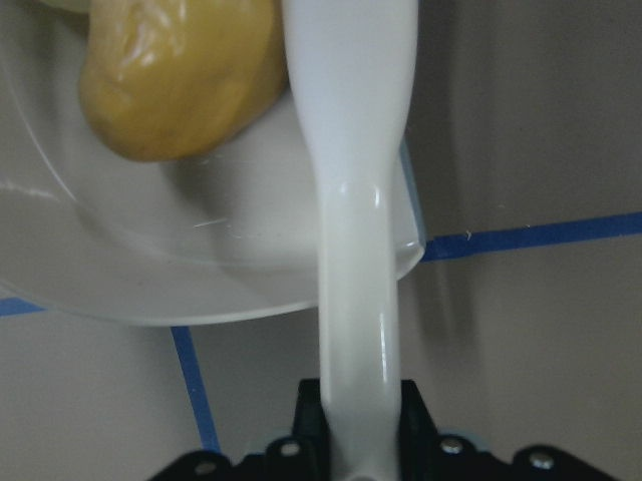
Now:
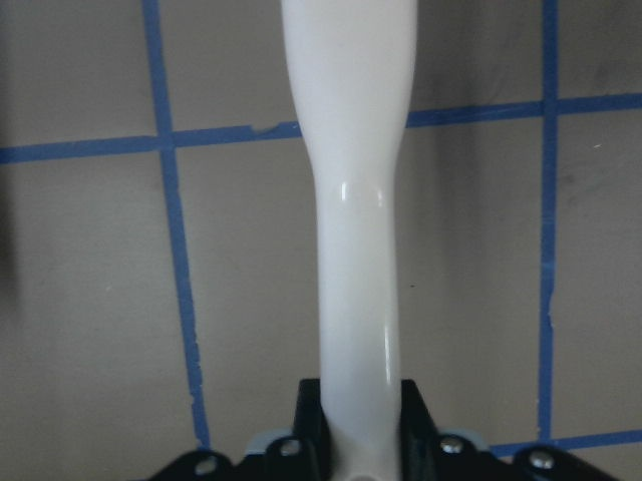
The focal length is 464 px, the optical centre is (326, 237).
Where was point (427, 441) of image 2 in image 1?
on the gripper
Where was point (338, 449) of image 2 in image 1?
moved
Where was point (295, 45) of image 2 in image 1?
moved
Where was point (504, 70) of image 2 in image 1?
out of view
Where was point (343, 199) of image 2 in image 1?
moved
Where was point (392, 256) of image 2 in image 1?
moved
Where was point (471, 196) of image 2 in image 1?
out of view
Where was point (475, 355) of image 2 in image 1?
out of view
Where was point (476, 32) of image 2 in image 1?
out of view
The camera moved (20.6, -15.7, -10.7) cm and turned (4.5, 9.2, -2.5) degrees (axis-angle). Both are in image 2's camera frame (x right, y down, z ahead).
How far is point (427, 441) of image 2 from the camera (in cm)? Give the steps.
Match in image 1: it moves with the camera, so can't triangulate
Depth by eye: about 11.8 cm
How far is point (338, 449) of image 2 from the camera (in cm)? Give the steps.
Match in image 1: it moved, so can't triangulate
Depth by eye: about 13.0 cm
